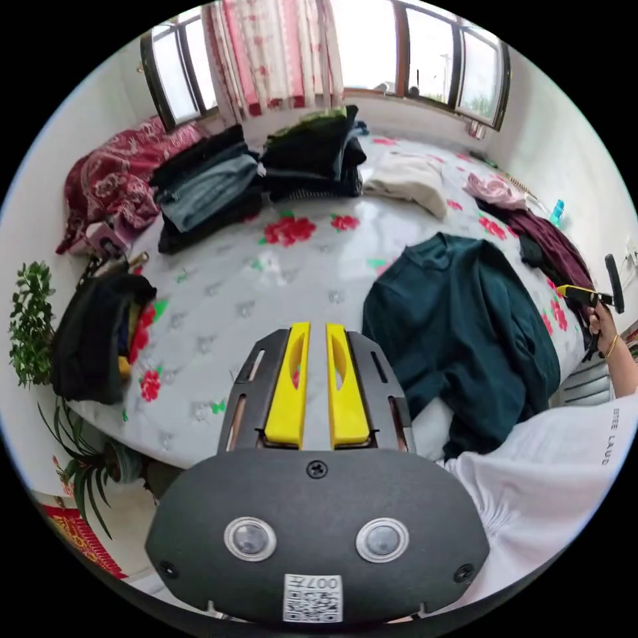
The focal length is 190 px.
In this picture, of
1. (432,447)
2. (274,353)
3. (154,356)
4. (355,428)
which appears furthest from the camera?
(154,356)

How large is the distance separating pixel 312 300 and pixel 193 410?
0.339m

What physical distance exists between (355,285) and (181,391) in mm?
444

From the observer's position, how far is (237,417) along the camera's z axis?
0.065m

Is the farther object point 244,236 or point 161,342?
point 244,236

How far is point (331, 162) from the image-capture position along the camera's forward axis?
44.4 cm

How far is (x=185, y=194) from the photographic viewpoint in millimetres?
414

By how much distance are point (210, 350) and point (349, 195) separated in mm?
624

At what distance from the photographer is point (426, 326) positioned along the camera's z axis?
0.325 meters

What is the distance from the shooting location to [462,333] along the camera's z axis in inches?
11.89

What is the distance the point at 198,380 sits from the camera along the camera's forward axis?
1.077 ft

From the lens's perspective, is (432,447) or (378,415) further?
(432,447)

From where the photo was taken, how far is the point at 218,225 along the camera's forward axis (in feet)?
1.725

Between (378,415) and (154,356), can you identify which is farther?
(154,356)

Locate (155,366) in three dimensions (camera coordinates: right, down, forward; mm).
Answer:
(-409, 107, 347)

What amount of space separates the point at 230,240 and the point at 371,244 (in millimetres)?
416

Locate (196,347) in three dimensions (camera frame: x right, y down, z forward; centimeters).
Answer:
(-27.7, 5.5, 36.0)

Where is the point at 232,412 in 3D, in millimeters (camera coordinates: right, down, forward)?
(-36, 36, 66)

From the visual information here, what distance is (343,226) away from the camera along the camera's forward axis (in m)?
0.482

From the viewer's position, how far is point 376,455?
49 mm

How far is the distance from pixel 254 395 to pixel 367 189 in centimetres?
71.5

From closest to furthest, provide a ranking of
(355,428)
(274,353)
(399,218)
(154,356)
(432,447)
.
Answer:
(355,428) < (274,353) < (432,447) < (154,356) < (399,218)

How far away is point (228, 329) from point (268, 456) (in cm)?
37.3
